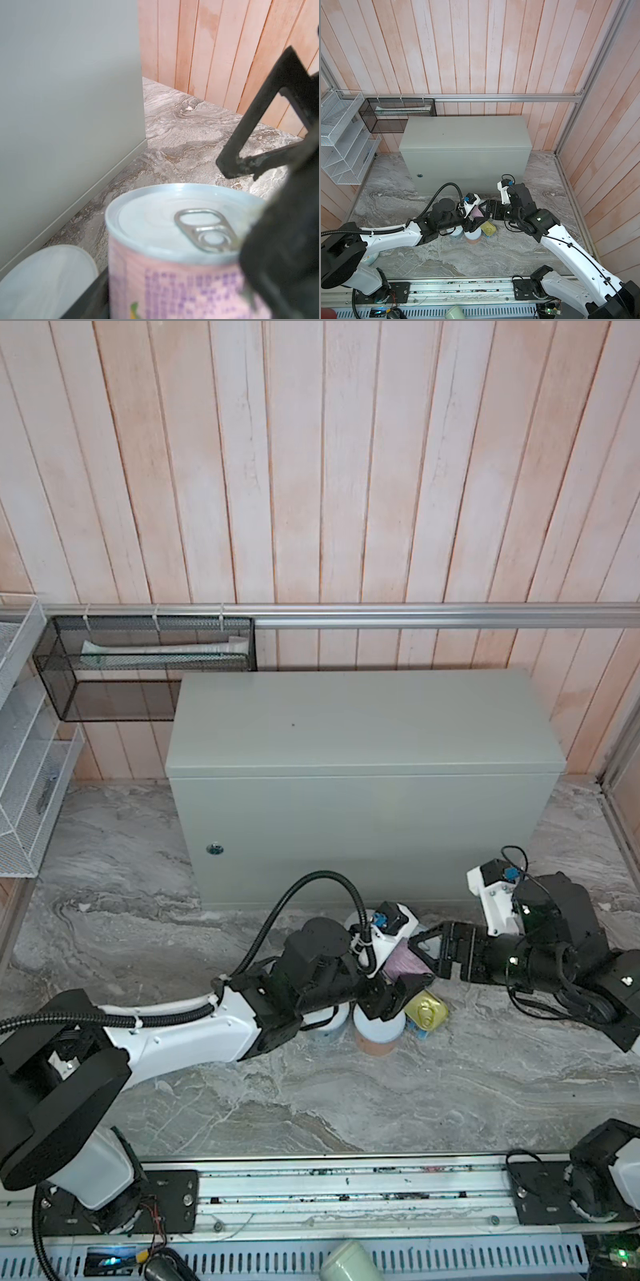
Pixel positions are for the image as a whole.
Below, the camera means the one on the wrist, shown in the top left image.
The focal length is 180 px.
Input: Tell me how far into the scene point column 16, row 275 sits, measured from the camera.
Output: Around 0.159 metres.
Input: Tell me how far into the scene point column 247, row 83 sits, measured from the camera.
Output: Around 0.509 metres.
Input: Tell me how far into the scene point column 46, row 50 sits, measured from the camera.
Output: Around 0.179 metres.
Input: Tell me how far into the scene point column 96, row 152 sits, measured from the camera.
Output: Around 0.277 metres.
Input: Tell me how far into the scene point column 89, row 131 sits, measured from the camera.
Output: Around 0.252 metres.
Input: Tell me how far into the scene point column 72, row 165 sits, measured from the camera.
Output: Around 0.251 metres.
